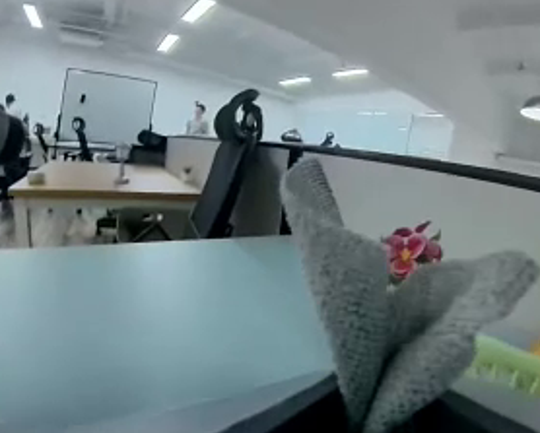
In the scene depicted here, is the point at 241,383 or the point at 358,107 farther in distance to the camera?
the point at 358,107

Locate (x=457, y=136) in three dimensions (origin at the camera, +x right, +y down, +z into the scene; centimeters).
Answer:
(309.6, -142.1, 417.0)

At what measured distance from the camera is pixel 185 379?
0.891 ft

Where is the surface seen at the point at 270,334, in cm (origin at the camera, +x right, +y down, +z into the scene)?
(-0.4, 14.4, 35.4)

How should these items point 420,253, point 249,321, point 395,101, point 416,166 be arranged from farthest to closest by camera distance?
1. point 395,101
2. point 416,166
3. point 249,321
4. point 420,253

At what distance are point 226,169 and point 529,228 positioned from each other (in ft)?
2.678

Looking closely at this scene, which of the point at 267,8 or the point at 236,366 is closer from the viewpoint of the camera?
the point at 236,366

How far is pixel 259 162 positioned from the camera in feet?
3.324

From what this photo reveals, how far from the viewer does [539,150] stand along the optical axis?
152.42 inches

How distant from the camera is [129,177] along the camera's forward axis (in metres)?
1.580

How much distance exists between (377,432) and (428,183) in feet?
1.728

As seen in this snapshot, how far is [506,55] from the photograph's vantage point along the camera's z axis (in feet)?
10.204

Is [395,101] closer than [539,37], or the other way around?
[539,37]

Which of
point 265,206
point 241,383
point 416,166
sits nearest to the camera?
point 241,383

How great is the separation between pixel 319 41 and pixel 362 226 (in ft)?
9.169

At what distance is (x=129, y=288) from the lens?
441 millimetres

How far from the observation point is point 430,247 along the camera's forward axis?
12.50 inches

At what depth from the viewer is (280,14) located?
2499mm

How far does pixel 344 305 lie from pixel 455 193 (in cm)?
49.3

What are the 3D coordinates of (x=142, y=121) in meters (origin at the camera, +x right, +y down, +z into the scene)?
(-1.564, -1.111, 3.572)

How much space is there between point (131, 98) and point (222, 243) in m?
3.541

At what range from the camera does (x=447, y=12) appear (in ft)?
9.776

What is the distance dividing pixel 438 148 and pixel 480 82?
1.433 meters
